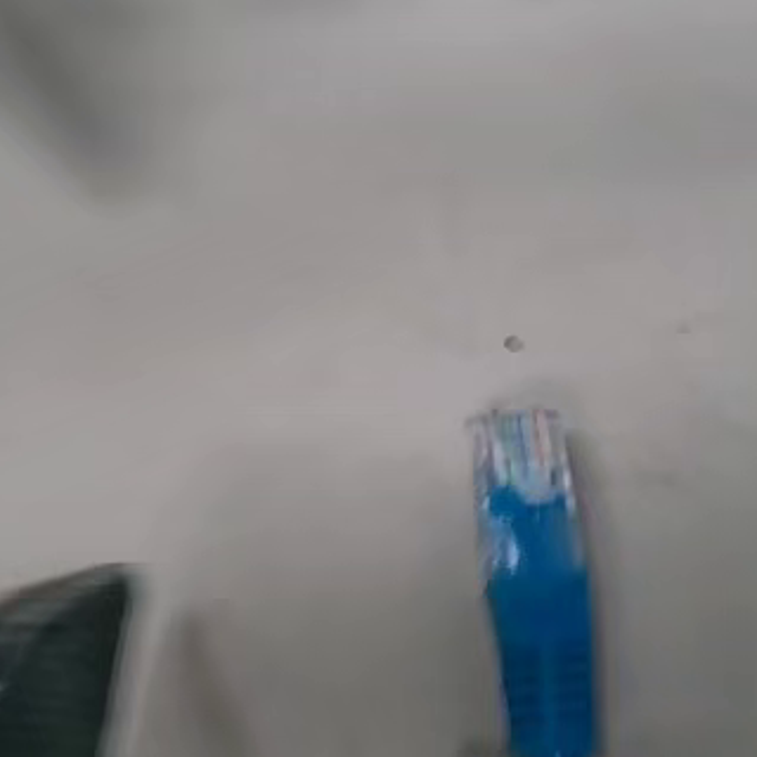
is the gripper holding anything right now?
no, the dark finger at the lower left doesn't appear to be holding anything.

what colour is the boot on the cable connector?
it's blue.

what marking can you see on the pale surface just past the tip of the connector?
a small dark spot

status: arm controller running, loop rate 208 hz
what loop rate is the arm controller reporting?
it's reporting 208 hz.

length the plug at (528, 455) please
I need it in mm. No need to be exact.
~42 mm

